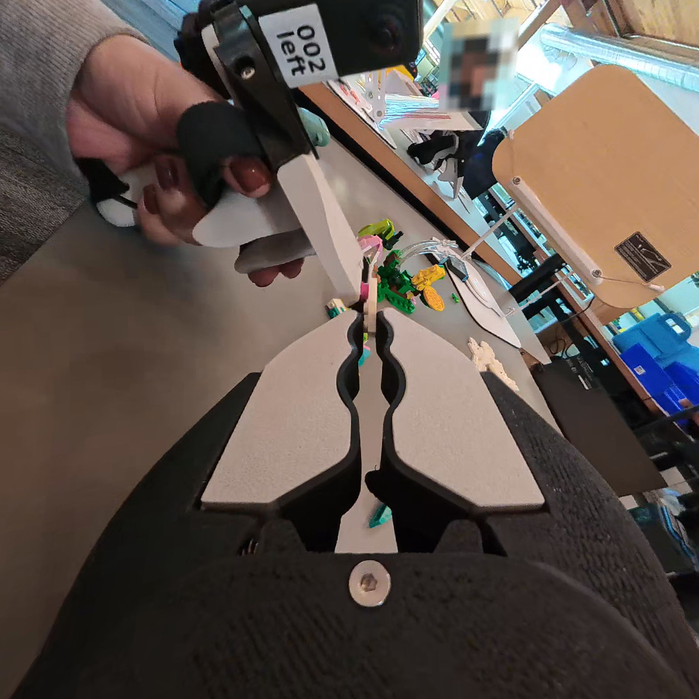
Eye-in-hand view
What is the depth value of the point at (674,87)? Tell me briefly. 3528 mm from the camera.
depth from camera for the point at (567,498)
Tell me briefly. Somewhere near 63 mm.
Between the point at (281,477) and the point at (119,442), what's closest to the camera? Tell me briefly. The point at (281,477).
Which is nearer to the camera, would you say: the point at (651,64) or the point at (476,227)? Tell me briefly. Pretty sure it's the point at (476,227).
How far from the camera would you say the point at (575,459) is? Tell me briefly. Around 70 mm.
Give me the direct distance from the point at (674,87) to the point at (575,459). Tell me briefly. Roughly 5699 mm in a straight line.
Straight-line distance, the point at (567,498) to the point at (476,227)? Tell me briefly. approx 848 mm
